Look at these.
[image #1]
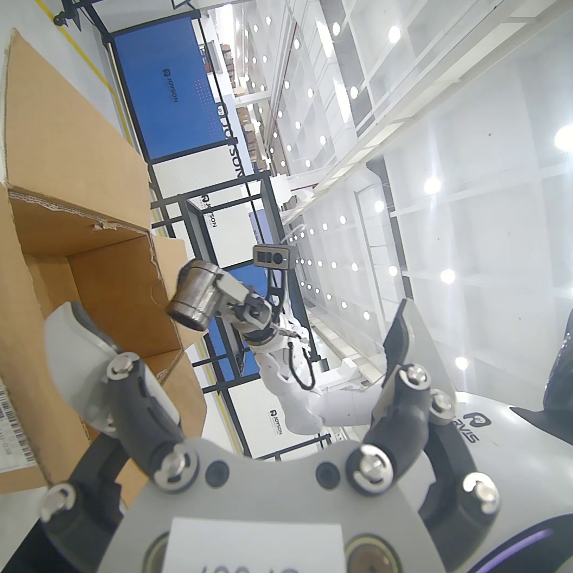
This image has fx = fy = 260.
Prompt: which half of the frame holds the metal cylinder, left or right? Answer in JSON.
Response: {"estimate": "left"}

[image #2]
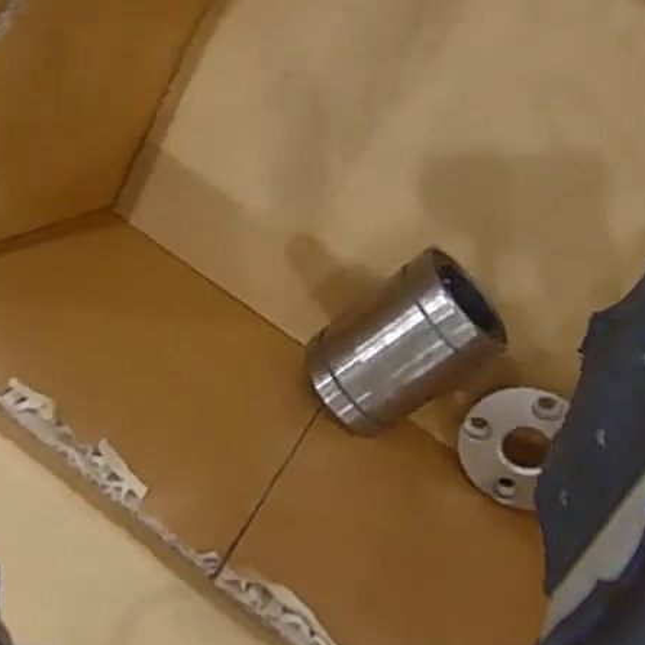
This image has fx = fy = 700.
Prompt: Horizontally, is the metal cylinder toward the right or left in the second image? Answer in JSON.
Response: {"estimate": "right"}

